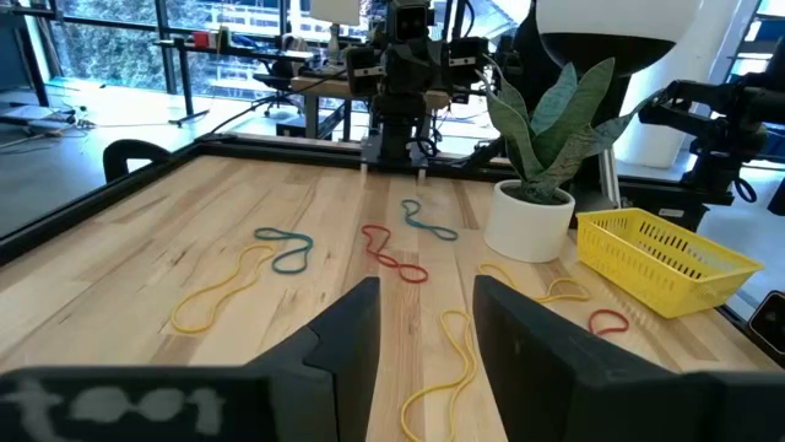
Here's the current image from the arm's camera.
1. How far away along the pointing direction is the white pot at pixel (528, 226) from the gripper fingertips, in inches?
approximately 13.4in
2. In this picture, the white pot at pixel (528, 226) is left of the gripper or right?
right
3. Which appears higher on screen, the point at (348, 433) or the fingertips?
the fingertips
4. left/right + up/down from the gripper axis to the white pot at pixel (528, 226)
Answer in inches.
5.6in right / 4.1in down
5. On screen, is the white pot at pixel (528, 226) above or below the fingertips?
above
